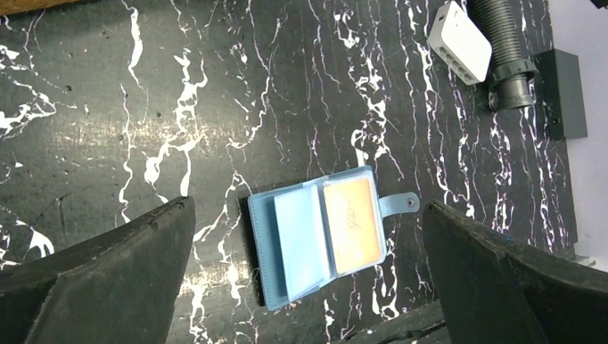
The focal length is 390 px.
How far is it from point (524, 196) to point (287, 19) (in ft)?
1.590

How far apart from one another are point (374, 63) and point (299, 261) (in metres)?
0.245

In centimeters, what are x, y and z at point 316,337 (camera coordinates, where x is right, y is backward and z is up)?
(1.2, -38.0, -16.1)

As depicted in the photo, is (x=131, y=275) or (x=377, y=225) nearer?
(x=131, y=275)

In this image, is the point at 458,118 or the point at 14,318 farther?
the point at 458,118

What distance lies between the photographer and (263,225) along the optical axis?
1.106 feet

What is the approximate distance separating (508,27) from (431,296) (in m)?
0.395

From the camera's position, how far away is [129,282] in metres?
0.100

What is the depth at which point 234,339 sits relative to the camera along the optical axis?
13.15 inches

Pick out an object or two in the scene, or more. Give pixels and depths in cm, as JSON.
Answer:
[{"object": "card holder", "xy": [322, 233], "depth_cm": 37.3}, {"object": "black hose", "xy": [495, 15], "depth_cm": 54.3}, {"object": "orange credit card", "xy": [354, 226], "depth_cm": 38.8}, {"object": "white box", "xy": [460, 41], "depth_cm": 51.1}]

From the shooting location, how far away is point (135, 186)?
29.8 cm

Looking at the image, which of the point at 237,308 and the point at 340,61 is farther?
the point at 340,61

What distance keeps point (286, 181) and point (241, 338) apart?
144mm

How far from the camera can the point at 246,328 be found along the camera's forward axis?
34.0 centimetres

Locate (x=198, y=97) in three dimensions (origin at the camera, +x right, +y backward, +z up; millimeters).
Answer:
(-90, -329, 64)

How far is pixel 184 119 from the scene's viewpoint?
32.2 centimetres

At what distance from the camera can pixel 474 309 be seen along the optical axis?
103 millimetres

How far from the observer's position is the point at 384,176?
17.52 inches
